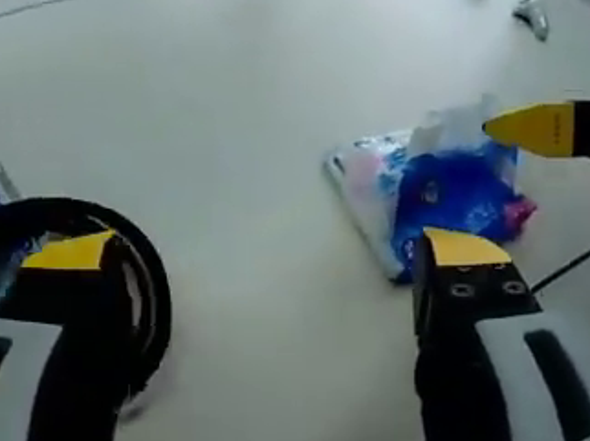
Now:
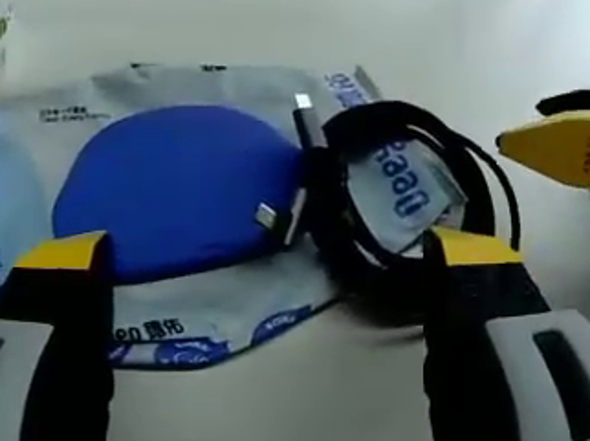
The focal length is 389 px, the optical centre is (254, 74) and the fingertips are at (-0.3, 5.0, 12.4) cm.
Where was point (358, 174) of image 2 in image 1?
out of view
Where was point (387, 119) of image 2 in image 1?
[19, 218]
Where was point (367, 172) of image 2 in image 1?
[8, 275]
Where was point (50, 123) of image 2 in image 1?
out of view
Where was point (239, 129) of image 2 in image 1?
out of view
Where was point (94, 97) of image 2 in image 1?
out of view
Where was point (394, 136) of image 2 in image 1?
[32, 231]
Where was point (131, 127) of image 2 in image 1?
out of view
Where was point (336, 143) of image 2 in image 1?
out of view
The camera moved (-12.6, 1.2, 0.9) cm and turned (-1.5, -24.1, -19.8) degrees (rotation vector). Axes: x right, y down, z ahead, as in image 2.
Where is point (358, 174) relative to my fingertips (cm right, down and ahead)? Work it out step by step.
In image 1: out of view, so can't triangulate
Estimated depth ~ 16.8 cm
Right of the camera ~ 4.7 cm
Down from the camera ~ 4.5 cm
From the fingertips = (right, down, depth) - fingertips = (4.7, 4.5, 16.8) - (-0.3, 5.0, 12.4) = (5.0, -0.5, 4.4) cm
Between the fingers? no
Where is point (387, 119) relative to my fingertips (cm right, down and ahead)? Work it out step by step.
In image 1: (19, 218)
Lens distortion: too large to triangulate
Estimated depth ~ 17.5 cm
Right of the camera ~ 6.3 cm
Down from the camera ~ 2.1 cm
From the fingertips = (right, down, depth) - fingertips = (6.3, 2.1, 17.5) - (-0.3, 5.0, 12.4) = (6.6, -2.9, 5.1) cm
Between the fingers? no
